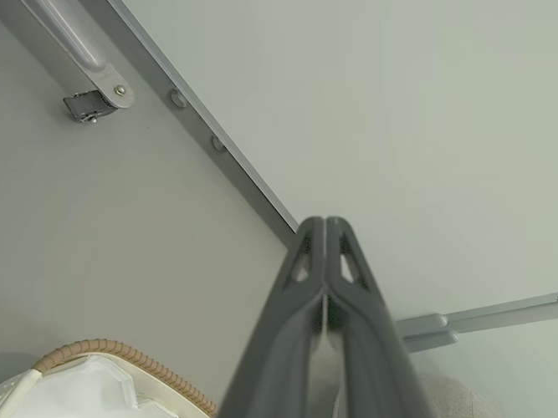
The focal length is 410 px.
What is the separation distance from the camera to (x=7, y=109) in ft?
1.68

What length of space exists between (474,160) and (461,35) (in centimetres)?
19.7

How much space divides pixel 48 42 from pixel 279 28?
1.055 feet

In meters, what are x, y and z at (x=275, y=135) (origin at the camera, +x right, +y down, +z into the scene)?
(-0.003, -0.124, 0.682)

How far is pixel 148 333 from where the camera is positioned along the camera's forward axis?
0.57 meters

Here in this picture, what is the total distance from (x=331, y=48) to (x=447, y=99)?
0.597ft

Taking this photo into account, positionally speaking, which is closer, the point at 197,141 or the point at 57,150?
the point at 57,150

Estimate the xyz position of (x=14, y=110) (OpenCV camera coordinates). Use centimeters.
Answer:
(-32.4, -12.2, 51.9)

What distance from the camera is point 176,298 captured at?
0.62m

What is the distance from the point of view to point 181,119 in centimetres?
75.4

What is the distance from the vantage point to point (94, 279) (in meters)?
0.54

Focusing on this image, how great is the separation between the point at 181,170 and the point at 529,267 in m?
0.66

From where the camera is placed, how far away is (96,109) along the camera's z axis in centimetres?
55.1

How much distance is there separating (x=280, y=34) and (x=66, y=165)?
1.112ft

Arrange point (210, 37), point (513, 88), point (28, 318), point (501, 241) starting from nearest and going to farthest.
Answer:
point (28, 318) < point (513, 88) < point (210, 37) < point (501, 241)

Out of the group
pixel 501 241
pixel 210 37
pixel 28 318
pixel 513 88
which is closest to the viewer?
pixel 28 318

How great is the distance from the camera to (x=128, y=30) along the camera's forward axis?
2.253 feet

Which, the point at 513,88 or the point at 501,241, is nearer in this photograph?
the point at 513,88

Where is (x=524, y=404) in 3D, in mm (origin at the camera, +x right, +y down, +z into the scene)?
(646, 517, 1008)

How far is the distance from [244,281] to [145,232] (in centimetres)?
21.5

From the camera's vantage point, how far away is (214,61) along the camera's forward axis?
2.053ft

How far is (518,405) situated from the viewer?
1019 mm

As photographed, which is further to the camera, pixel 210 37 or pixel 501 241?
pixel 501 241
